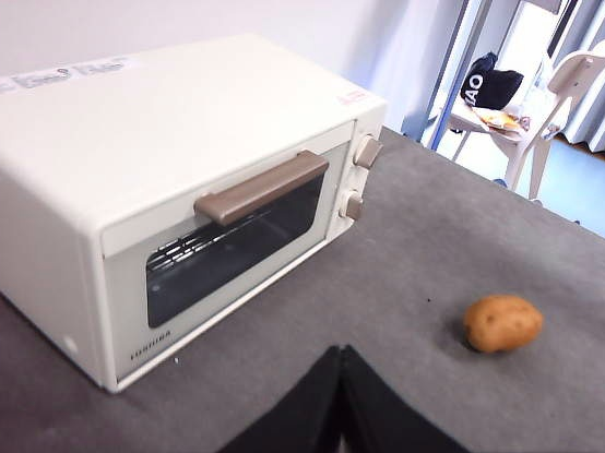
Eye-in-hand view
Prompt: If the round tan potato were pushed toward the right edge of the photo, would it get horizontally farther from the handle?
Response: Yes

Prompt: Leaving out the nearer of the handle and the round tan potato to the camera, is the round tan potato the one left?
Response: Yes

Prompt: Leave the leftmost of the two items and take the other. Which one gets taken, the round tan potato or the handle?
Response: The round tan potato

